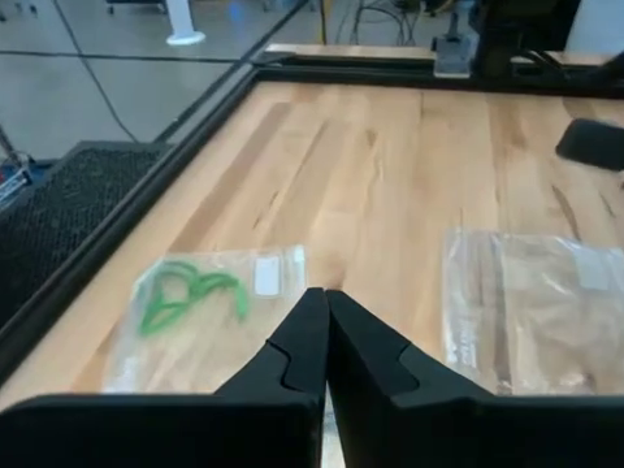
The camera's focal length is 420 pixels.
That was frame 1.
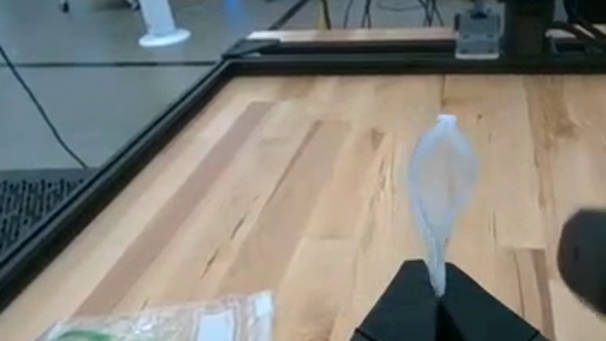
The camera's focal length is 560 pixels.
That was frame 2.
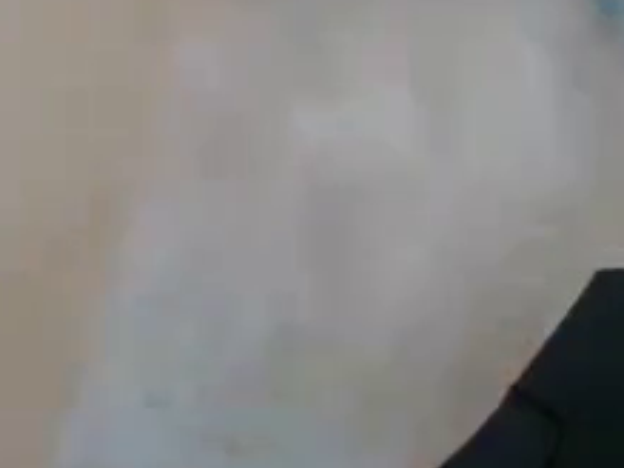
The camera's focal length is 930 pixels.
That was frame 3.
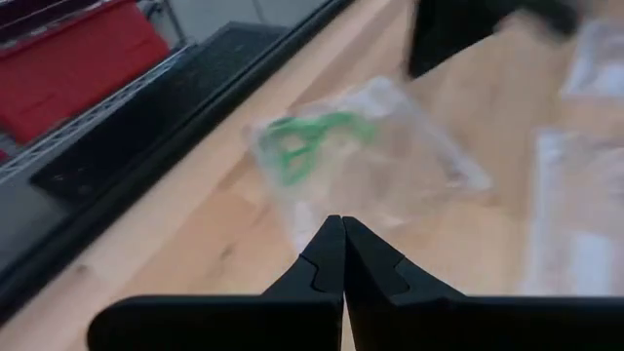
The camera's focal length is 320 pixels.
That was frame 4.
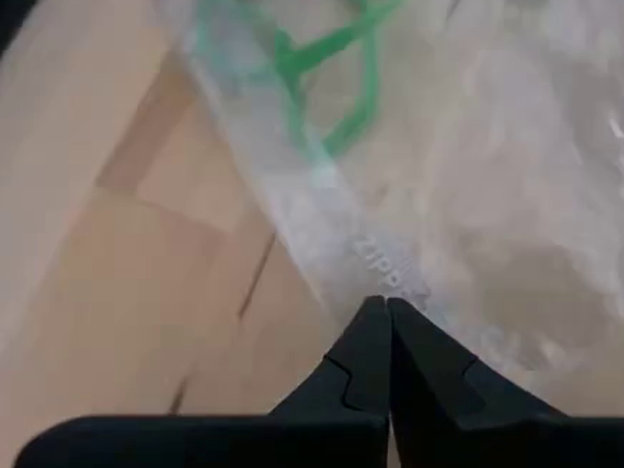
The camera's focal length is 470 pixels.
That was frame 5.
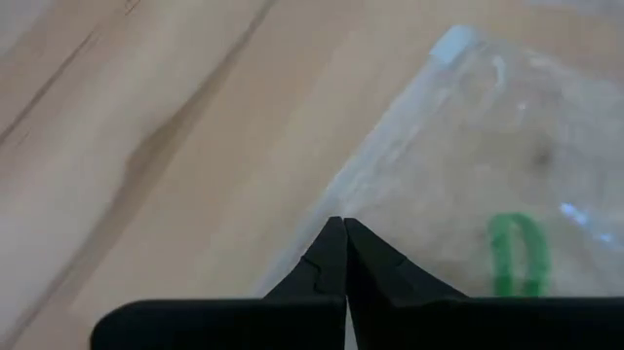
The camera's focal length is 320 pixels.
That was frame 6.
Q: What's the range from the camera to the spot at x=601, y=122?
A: Looks like 11.7 cm.
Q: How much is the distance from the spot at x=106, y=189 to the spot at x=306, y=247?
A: Close to 9.4 cm.
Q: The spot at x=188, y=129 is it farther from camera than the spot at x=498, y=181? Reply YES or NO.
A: YES
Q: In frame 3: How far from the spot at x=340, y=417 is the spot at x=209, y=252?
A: Straight line: 3.2 cm.
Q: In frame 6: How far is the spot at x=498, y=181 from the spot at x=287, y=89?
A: About 9.4 cm.
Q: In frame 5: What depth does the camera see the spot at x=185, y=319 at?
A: The camera is 11.9 cm from the spot at x=185, y=319.
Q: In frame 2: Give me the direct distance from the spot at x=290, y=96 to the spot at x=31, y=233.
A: It's about 30.9 cm.
